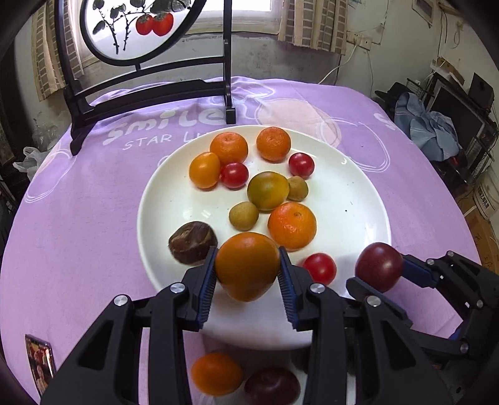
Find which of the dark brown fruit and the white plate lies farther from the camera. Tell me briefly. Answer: It's the white plate.
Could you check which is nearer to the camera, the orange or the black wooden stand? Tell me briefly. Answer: It's the orange.
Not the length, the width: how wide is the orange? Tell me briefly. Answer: My estimate is 1.6 in.
